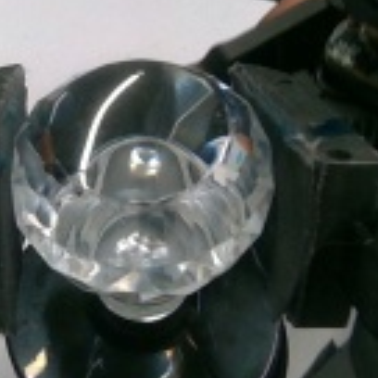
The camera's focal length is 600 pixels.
Can you tell if the spot at x=153, y=70 is more than 6 in away from the camera? Reply YES or NO.
NO
Can you tell if the spot at x=331, y=265 is more than 8 in away from the camera? Reply YES or NO.
NO
Can you tell if the spot at x=321, y=123 is more than 8 in away from the camera? Reply YES or NO.
NO
Can you tell if the spot at x=140, y=79 is more than 2 in away from the camera? Reply YES or NO.
YES
Can you tell if the spot at x=115, y=109 is more than 6 in away from the camera? Reply YES or NO.
NO
Can you tell if the spot at x=193, y=268 is more than 5 in away from the camera? Reply YES or NO.
NO
